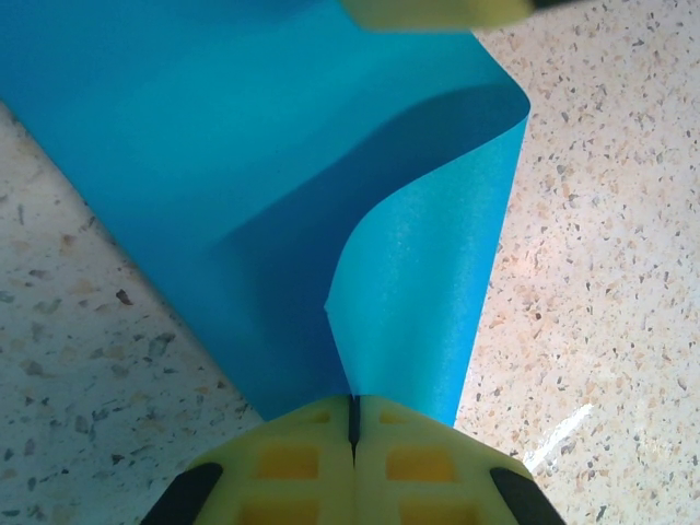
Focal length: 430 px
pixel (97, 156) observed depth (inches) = 3
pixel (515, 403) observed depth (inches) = 5
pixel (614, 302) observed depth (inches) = 5
